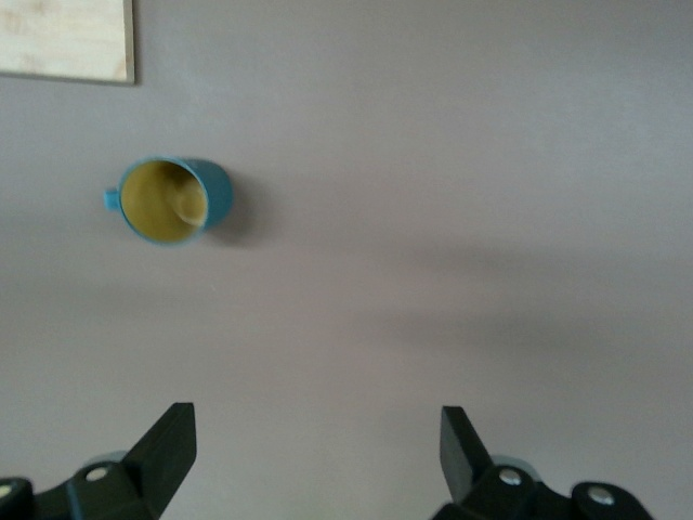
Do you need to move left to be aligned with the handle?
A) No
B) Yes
B)
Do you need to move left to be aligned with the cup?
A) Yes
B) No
A)
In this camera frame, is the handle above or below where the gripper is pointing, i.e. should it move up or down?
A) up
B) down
A)
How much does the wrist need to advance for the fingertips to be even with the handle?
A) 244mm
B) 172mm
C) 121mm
A)
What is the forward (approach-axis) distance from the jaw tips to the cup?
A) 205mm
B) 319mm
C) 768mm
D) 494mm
B)
